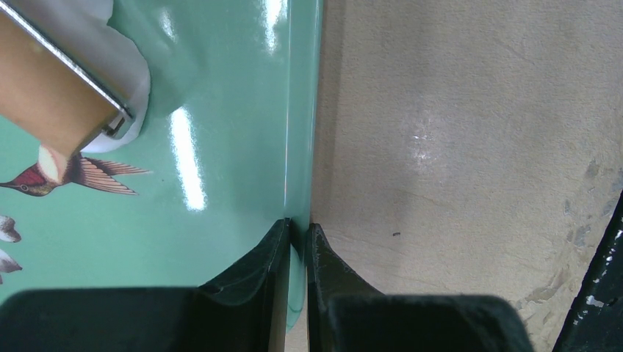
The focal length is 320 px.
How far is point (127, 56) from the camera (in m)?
0.116
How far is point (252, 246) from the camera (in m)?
0.154
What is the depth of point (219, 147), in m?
0.135
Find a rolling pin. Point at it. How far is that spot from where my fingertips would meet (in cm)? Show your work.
Where the fingertips would meet: at (299, 230), depth ≈ 14.8 cm
Rolling pin: at (59, 103), depth ≈ 9.9 cm
Forward = object depth - fingertip depth = 9.9 - 14.8 = -4.9 cm
Right of the fingertips ≈ -7.4 cm
Down from the fingertips ≈ -4.8 cm
Total distance = √(forward² + right² + down²) = √((-4.9)² + (-7.4)² + (-4.8)²) = 10.1 cm
